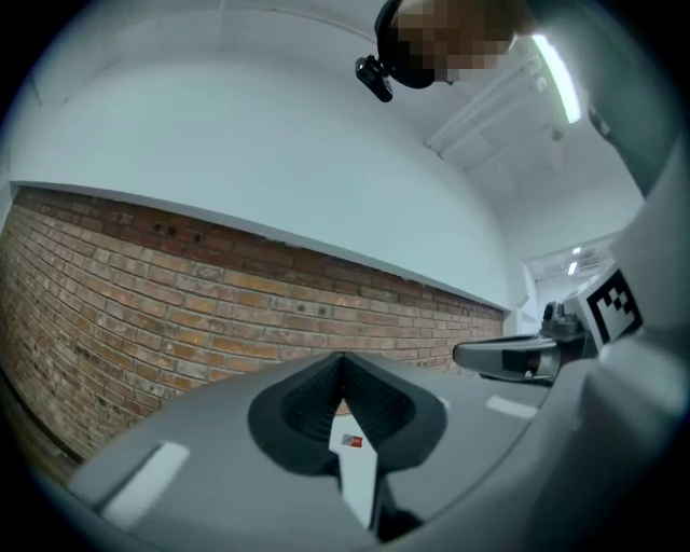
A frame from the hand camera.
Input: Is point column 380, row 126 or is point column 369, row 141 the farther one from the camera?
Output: Point column 380, row 126
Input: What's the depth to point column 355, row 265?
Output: About 72.8 cm
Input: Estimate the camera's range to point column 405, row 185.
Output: About 83.4 cm
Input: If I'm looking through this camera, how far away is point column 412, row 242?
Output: About 73.9 cm
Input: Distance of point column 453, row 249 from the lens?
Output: About 92.9 cm
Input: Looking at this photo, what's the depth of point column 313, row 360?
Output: About 9.1 cm
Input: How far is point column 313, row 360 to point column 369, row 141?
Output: About 110.0 cm
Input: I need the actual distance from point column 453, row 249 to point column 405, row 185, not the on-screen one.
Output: About 50.0 cm
